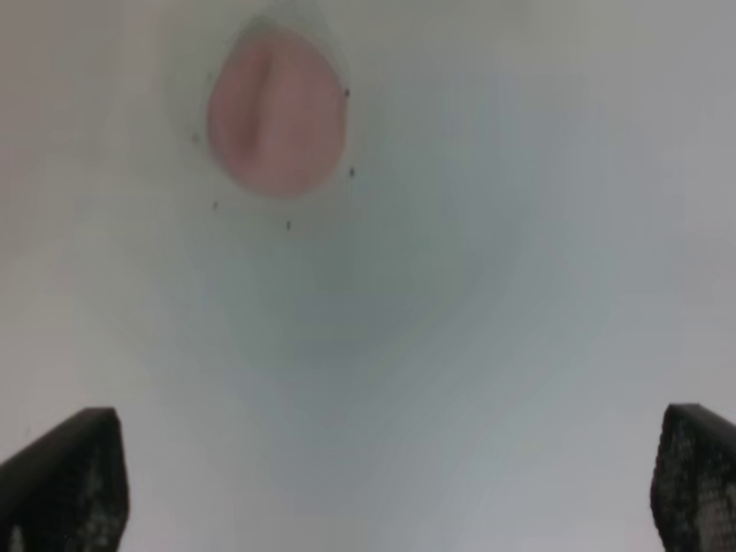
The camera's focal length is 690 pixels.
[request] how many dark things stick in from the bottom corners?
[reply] just two
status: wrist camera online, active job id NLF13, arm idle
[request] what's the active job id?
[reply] the active job id is NLF13.
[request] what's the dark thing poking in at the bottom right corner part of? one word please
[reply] gripper
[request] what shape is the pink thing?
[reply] it's roughly round, with a crease or dent in it.
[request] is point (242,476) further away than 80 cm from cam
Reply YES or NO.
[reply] NO
